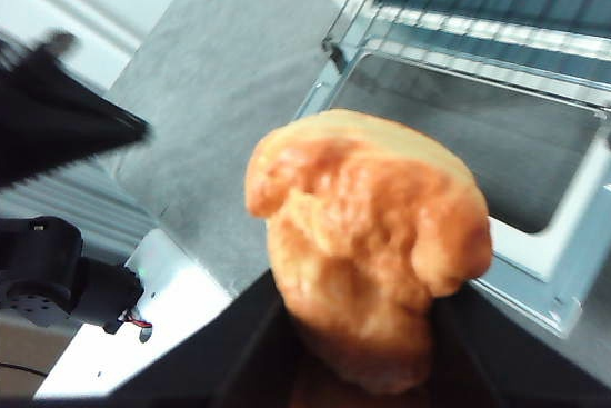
Side to side, the width of the orange-brown bread located at (364, 254) is about 1.6 inches.
From where the picture was taken, the orange-brown bread located at (364, 254) is about 3.3 inches away.
